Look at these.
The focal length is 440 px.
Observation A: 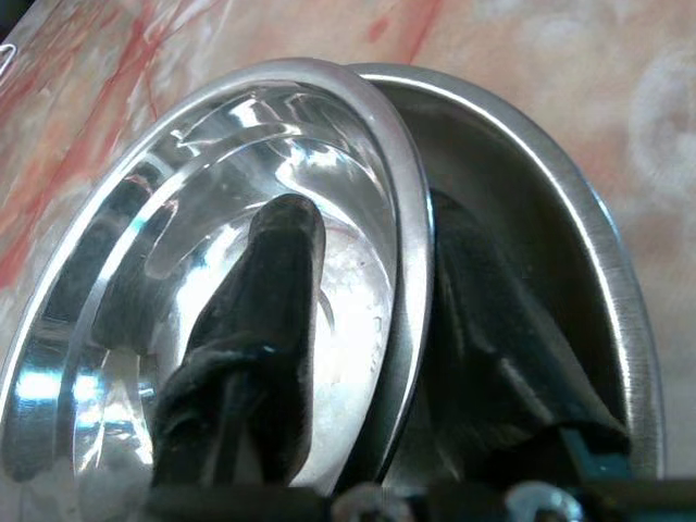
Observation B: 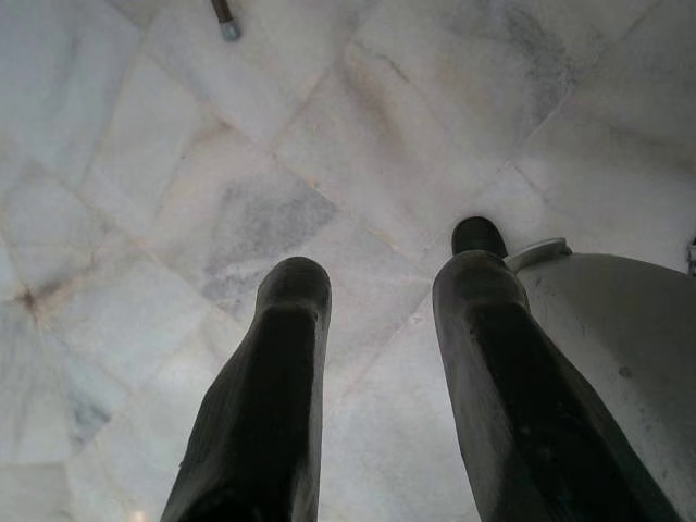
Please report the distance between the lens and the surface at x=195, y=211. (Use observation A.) 6.6 inches
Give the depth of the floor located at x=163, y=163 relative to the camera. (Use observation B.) 25.6 inches
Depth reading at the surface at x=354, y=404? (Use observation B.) 25.2 inches
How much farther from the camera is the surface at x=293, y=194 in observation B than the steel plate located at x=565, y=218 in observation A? 21.0 inches
